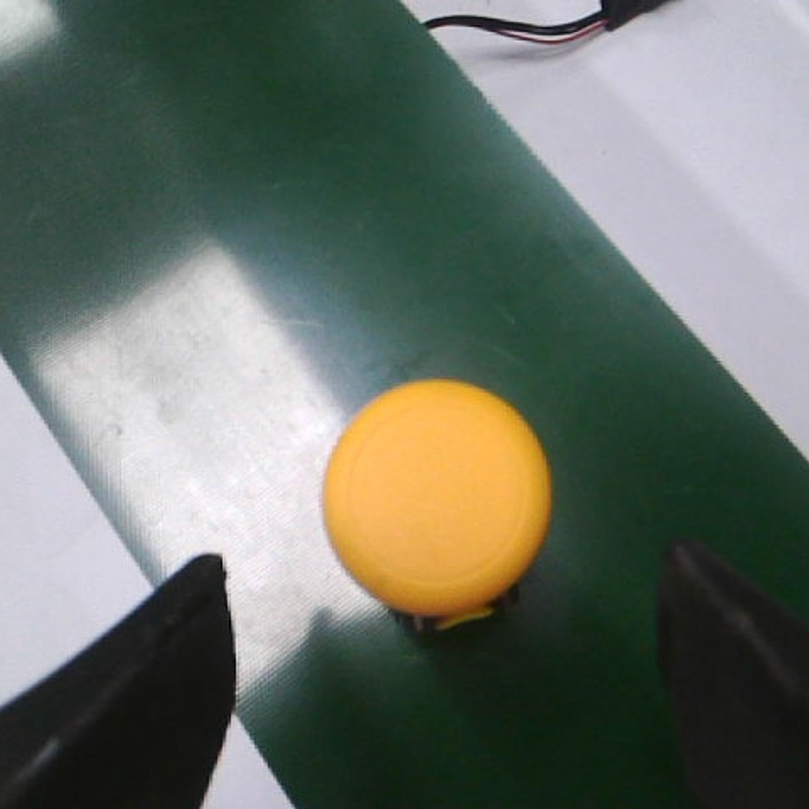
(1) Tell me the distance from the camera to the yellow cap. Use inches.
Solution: 6
